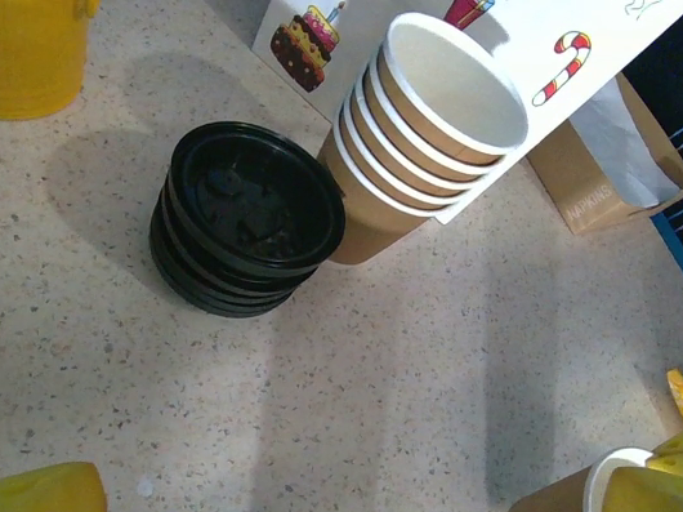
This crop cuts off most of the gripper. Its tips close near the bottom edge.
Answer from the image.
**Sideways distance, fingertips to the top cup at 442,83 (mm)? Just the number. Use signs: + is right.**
51

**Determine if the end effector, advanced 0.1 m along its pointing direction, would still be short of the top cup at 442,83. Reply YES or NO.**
YES

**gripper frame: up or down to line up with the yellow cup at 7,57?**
up

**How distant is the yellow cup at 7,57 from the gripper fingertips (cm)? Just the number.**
27.6

